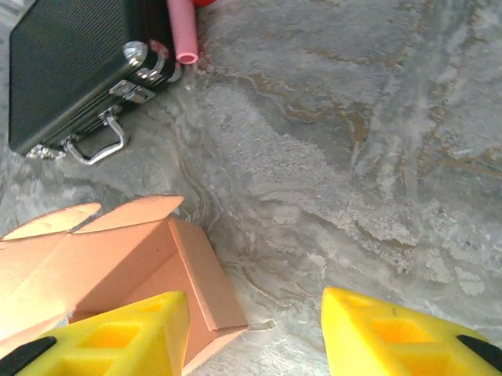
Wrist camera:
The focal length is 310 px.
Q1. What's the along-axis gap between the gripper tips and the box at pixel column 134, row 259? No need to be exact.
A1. 0.15 m more.

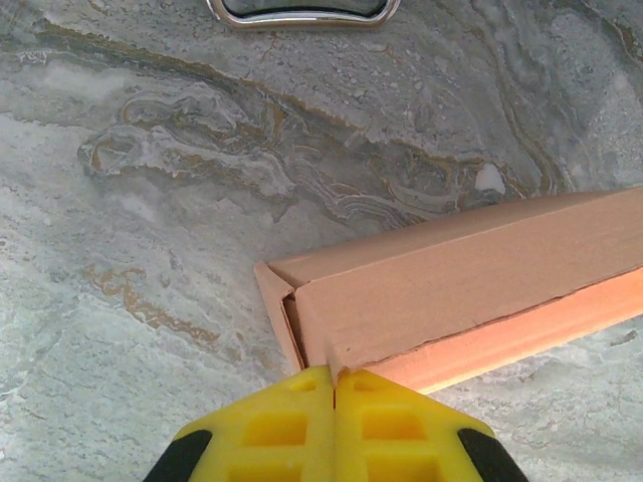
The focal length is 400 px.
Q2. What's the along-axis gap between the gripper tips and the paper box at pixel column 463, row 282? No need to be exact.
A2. 0.03 m more.

